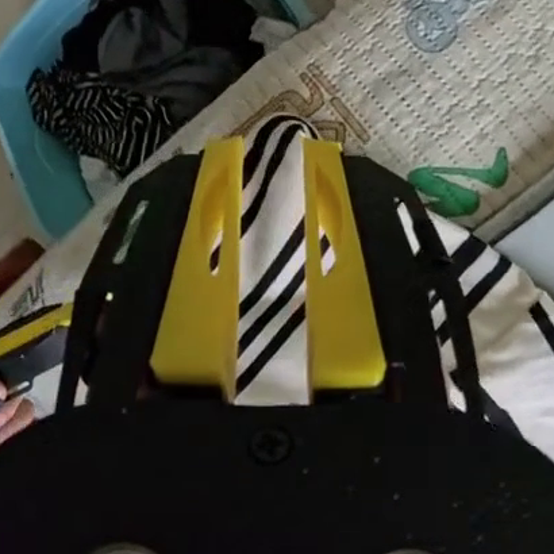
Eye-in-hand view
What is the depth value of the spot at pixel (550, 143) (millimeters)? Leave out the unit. 174
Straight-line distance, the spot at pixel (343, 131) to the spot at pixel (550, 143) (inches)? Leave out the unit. 4.8
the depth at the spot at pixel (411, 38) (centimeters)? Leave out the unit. 18.0
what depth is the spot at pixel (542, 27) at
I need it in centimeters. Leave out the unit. 15.6
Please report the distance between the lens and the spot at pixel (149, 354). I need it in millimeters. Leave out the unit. 69
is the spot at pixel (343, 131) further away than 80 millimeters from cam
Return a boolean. True
